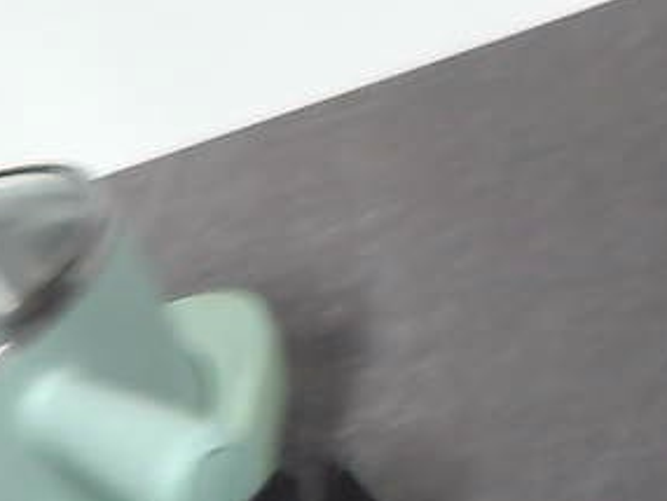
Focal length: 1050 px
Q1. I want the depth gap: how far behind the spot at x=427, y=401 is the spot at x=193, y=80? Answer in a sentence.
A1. I'd say 0.332 m.

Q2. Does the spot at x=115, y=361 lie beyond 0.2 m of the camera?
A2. Yes

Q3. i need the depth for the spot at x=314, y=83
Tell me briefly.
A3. Roughly 0.771 m.

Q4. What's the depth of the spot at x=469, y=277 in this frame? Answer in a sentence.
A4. The depth is 0.510 m.

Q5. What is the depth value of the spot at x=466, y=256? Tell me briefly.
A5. Maybe 0.527 m.

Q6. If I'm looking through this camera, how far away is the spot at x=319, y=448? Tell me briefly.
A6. Looks like 0.446 m.

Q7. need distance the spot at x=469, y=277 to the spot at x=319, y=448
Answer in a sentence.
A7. The distance is about 0.119 m.

